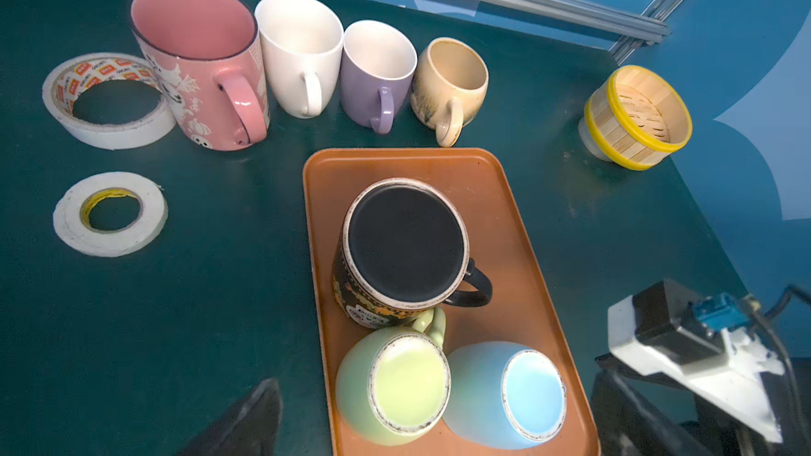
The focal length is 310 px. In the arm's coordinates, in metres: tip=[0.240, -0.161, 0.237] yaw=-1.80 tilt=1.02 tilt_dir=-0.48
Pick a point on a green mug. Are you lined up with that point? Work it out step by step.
Green mug: at (397, 388)
Where the gripper would land if lowered vertically: (360, 382)
Offset right in the picture: about 0.021 m
Offset up in the picture: about -0.003 m
Picture right, in the arm's axes = (cos(yaw), sin(yaw)) = (cos(-1.80), sin(-1.80)) = (-0.227, -0.974)
Picture up, in the arm's axes = (-sin(yaw), cos(yaw)) = (0.974, -0.227)
Move = offset right * picture right + offset up * picture up = 0.021 * (-0.227, -0.974) + (-0.003) * (0.974, -0.227) = (-0.008, -0.020) m
Target = tip + move = (0.240, -0.161) + (-0.008, -0.020) = (0.232, -0.181) m
Length of the move = sqrt((-0.008)^2 + (-0.020)^2) = 0.022 m
Lined up (within 0.02 m)? 0.022 >= 0.02, so no
